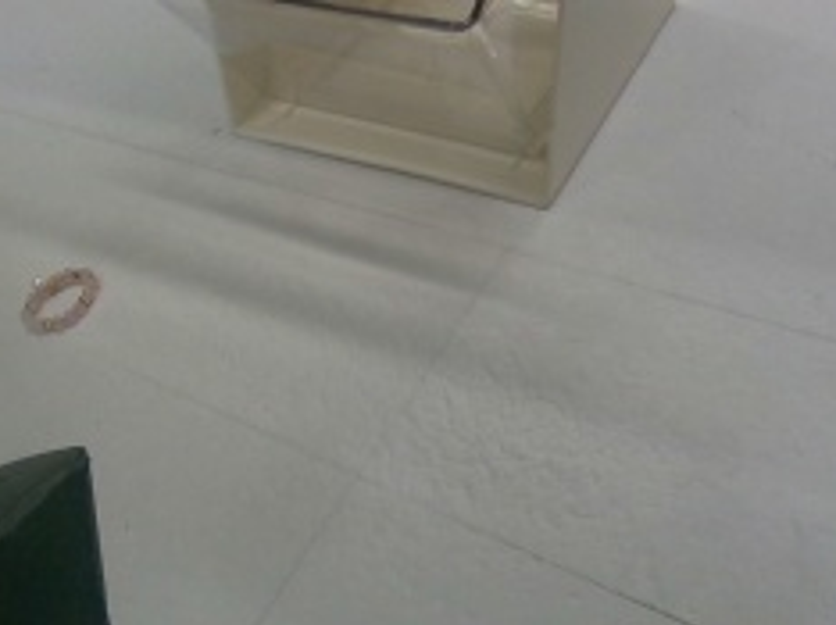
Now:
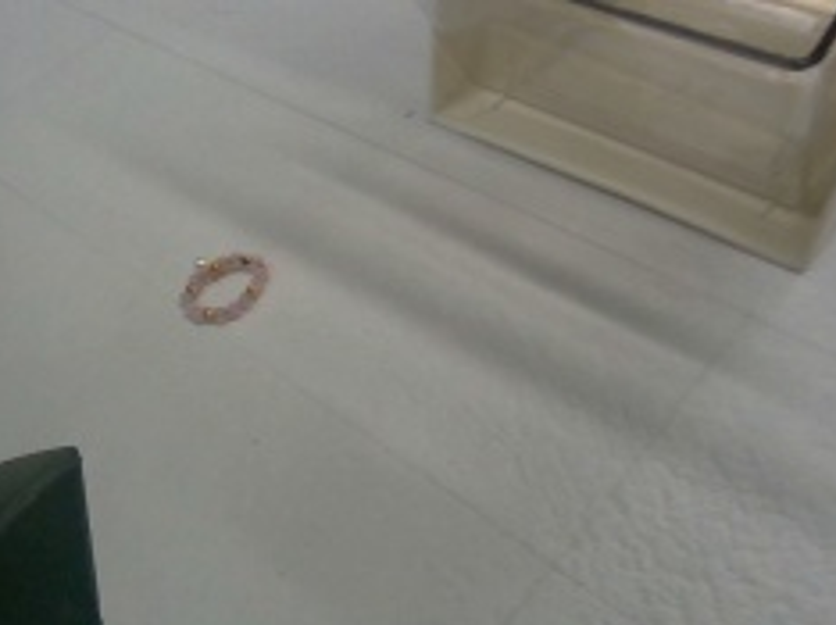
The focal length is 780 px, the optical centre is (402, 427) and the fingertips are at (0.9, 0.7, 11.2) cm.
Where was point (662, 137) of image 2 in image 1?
[424, 117]
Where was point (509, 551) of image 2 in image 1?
[319, 471]
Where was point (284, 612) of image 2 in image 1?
[131, 558]
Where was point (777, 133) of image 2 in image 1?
[501, 97]
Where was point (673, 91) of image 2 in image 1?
[436, 79]
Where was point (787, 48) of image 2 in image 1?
[459, 15]
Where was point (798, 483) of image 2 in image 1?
[553, 373]
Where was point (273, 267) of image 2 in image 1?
[103, 276]
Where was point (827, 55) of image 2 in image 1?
[482, 15]
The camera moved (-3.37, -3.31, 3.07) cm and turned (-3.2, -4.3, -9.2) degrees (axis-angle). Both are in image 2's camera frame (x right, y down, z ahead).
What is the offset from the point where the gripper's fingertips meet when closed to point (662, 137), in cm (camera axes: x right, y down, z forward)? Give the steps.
In image 1: (424, 117)
Lens distortion: small
Corrected for the turn = (424, 117) rotated by (3.2, 4.3, 9.2) degrees = (538, 76)
Shift in x = 538 - 662 = -124 px
Pixels from centre = 538 - 402 = 136 px
Depth = (focal length · move right - pixels from centre · move ahead) / shift = (780 · (-3.37) - 136 · 3.07) / (-124) = (-2628.6 - 417.52) / (-124) = -3046.12 / (-124) = 24.6 cm
Right of the camera = (x - centre x) · depth / focal length = (662 - 402) · 24.6 / 780 = 8.2 cm
Down from the camera = (y - centre y) · depth / focal length = (137 - 427) · 24.6 / 780 = -9.1 cm
Offset = (right, down, depth) - fingertips = (8.2, -9.1, 24.6) - (0.9, 0.7, 11.2) = (7.3, -9.8, 13.4) cm
Would the fingertips close on that exact spot? no
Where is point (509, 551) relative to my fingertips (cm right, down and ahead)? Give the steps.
In image 1: (319, 471)
Lens distortion: small
Corrected for the turn = (319, 471) rotated by (3.2, 4.3, 9.2) degrees = (375, 418)
Shift in x = 375 - 509 = -134 px
Pixels from centre = 375 - 402 = -27 px
Depth = (focal length · move right - pixels from centre · move ahead) / shift = (780 · (-3.37) - (-27) · 3.07) / (-134) = (-2628.6 - (-82.89)) / (-134) = -2545.71 / (-134) = 19.0 cm
Right of the camera = (x - centre x) · depth / focal length = (509 - 402) · 19.0 / 780 = 2.6 cm
Down from the camera = (y - centre y) · depth / focal length = (551 - 427) · 19.0 / 780 = 3.0 cm
Offset = (right, down, depth) - fingertips = (2.6, 3.0, 19.0) - (0.9, 0.7, 11.2) = (1.7, 2.3, 7.8) cm
Would the fingertips close on that exact spot? no
